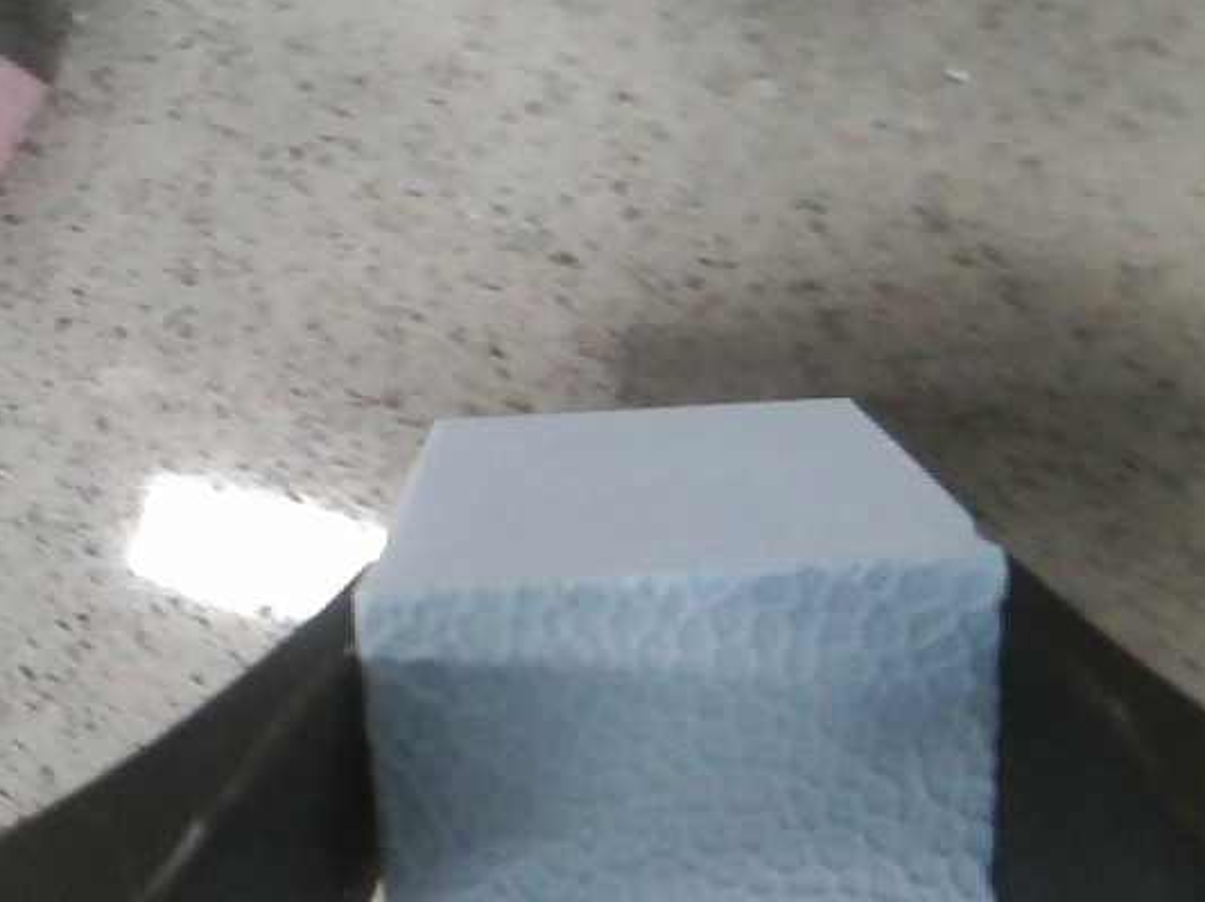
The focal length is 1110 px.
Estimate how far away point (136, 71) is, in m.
0.204
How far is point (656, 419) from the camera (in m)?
0.151
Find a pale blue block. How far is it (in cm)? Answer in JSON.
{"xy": [679, 647], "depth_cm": 10.2}
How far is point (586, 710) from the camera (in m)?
0.103
